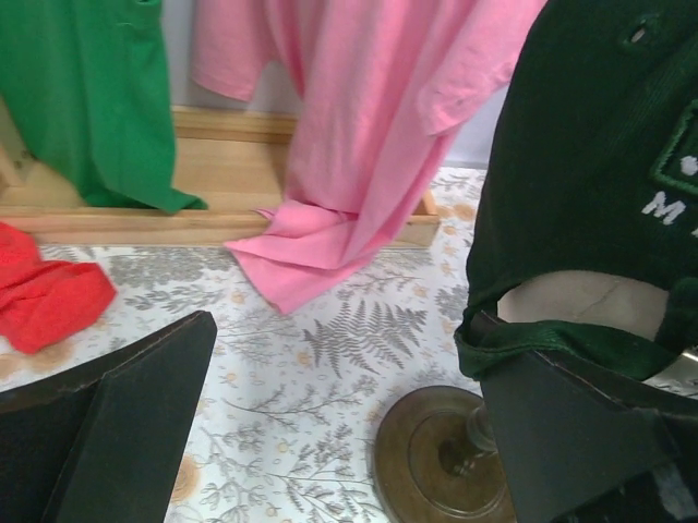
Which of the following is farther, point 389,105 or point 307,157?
point 307,157

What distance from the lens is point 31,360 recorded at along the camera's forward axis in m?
0.41

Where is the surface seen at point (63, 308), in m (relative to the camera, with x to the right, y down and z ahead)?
(-0.288, 0.042, 0.417)

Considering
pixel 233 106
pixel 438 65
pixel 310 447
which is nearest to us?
pixel 438 65

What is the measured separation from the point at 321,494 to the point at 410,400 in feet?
0.40

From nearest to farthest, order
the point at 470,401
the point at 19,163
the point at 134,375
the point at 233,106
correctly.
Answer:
the point at 134,375 < the point at 470,401 < the point at 19,163 < the point at 233,106

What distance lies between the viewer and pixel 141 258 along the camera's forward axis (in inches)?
19.86

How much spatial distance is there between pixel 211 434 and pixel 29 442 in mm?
365

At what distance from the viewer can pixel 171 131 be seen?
15.43 inches

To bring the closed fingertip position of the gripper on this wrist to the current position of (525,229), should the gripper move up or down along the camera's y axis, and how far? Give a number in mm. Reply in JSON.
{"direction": "up", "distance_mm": 30}

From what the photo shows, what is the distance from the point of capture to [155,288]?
483mm

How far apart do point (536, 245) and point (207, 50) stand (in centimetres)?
56.1

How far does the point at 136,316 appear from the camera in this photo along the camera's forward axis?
45.6cm

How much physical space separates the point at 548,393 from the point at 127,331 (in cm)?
45.0

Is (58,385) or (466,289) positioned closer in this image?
(58,385)

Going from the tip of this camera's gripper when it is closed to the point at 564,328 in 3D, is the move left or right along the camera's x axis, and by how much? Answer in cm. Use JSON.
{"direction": "right", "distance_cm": 5.8}

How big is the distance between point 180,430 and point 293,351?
0.35 metres

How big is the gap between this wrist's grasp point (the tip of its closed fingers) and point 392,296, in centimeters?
39.3

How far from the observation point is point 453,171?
2.415 feet

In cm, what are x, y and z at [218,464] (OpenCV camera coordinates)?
(-12.1, 17.9, 38.1)

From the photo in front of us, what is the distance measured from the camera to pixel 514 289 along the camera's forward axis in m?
0.13

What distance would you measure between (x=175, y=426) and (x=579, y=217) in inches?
4.85

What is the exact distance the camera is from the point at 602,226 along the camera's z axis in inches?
4.19

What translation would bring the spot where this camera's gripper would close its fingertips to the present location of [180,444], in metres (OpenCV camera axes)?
(-0.046, 0.032, -0.029)

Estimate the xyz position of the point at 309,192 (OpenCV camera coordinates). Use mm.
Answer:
(-55, -96, 545)

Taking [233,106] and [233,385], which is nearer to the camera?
[233,385]

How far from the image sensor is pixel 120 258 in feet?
1.64
